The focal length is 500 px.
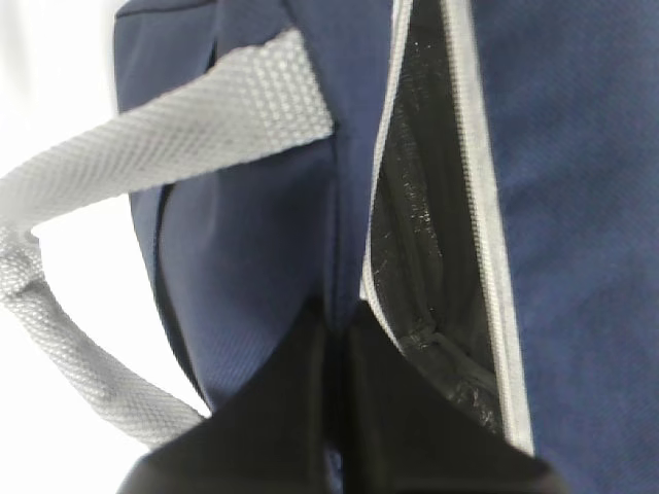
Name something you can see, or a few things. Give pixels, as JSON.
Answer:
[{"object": "woven grey handle", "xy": [155, 149]}]

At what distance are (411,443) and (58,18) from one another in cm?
28.1

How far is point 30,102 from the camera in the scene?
0.862 ft

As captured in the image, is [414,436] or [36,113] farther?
[36,113]

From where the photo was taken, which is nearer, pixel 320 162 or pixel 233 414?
pixel 233 414

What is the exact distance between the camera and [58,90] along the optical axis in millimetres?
265

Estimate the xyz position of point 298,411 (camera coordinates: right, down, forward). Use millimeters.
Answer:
(-4, 26, 72)

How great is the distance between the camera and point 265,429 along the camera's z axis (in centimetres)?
6.6

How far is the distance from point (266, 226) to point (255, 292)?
0.060 feet

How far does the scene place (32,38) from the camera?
25.9 centimetres

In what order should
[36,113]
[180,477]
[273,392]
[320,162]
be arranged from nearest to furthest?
[180,477] → [273,392] → [320,162] → [36,113]

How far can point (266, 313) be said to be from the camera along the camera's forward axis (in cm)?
13.1

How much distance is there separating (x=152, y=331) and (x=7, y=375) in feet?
0.257

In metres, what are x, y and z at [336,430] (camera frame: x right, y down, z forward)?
(0.001, 0.041, 0.104)

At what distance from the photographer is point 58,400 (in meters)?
0.292

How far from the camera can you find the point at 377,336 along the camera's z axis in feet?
0.322

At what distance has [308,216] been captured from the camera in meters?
0.118
